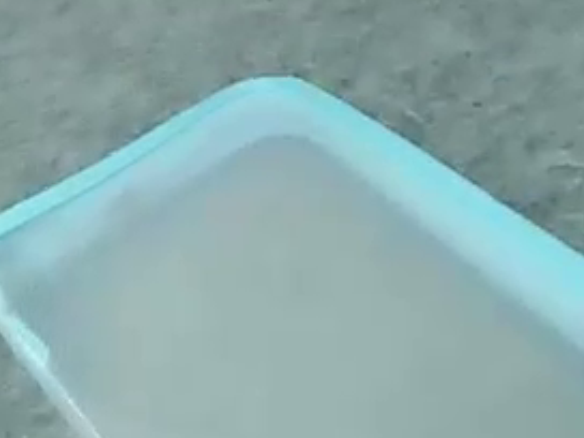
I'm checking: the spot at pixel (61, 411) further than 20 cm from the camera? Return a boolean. true
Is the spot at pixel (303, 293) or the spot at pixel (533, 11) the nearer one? the spot at pixel (303, 293)
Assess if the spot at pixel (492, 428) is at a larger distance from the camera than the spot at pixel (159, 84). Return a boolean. false
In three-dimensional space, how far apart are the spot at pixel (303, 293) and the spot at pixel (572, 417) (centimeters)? 7.3 cm
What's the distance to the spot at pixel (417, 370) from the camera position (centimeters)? 24.9 cm
